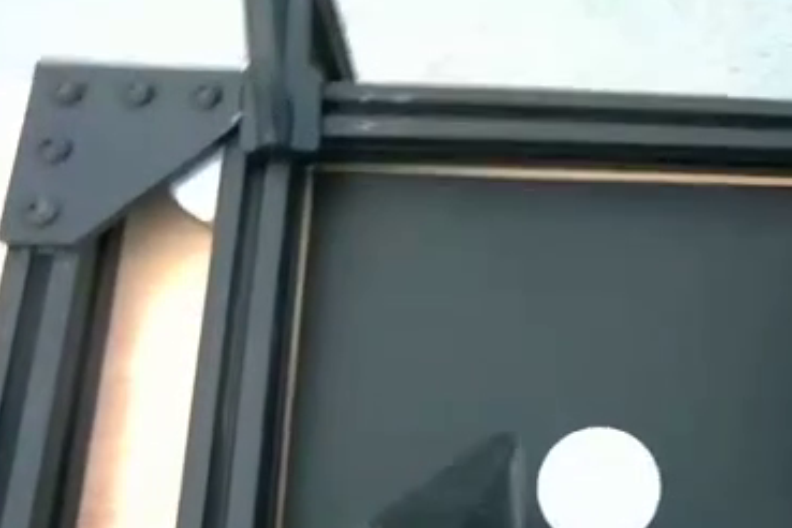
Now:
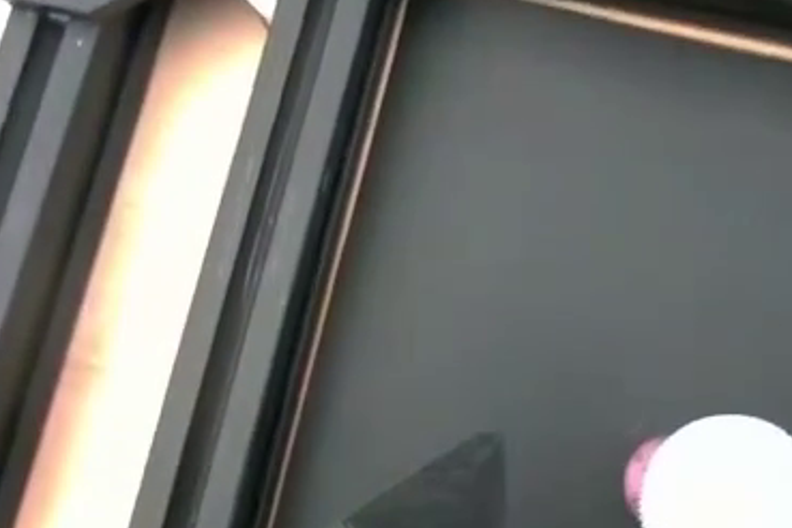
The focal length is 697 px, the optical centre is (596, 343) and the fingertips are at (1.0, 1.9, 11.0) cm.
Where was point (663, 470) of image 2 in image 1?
[550, 471]
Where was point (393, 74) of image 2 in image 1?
[312, 244]
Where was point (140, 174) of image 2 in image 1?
[128, 356]
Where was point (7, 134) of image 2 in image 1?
[18, 343]
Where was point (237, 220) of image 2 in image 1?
[213, 370]
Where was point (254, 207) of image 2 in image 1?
[224, 359]
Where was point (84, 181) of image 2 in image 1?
[81, 368]
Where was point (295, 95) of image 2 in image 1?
[241, 273]
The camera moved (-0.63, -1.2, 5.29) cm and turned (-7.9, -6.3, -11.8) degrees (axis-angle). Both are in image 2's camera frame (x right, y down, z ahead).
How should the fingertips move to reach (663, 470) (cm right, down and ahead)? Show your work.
Match in image 1: (550, 471)
Lens distortion: small
With the camera's turn undone = (550, 471) rotated by (7.9, 6.3, 11.8) degrees = (611, 370)
Parallax in y = 370 - 470 = -100 px
Pixels from centre = 370 - 343 = 27 px
Depth = (focal length · move down - pixels from centre · move ahead) / parallax = (697 · (-1.2) - 27 · 5.29) / (-100) = (-836.4 - 142.83) / (-100) = -979.23 / (-100) = 9.8 cm
Right of the camera = (x - centre x) · depth / focal length = (663 - 596) · 9.8 / 697 = 0.9 cm
Down from the camera = (y - centre y) · depth / focal length = (470 - 343) · 9.8 / 697 = 1.8 cm
Offset = (right, down, depth) - fingertips = (0.9, 1.8, 9.8) - (1.0, 1.9, 11.0) = (-0.1, -0.1, -1.2) cm
Is that point where the fingertips would close? yes
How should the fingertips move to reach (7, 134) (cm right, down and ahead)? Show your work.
Match in image 1: (18, 343)
Lens distortion: small
With the camera's turn undone = (18, 343) rotated by (7.9, 6.3, 11.8) degrees = (147, 146)
Parallax in x = 147 - 7 = 140 px
Pixels from centre = 147 - 596 = -449 px
Depth = (focal length · move right - pixels from centre · move ahead) / parallax = (697 · (-0.63) - (-449) · 5.29) / 140 = (-439.11 - (-2375.21)) / 140 = 1936.1 / 140 = 13.8 cm
Right of the camera ≈ -11.8 cm
Down from the camera ≈ -4.2 cm
Offset = (right, down, depth) - fingertips = (-11.8, -4.2, 13.8) - (1.0, 1.9, 11.0) = (-12.8, -6.1, 2.8) cm
Is that point where the fingertips would close? no
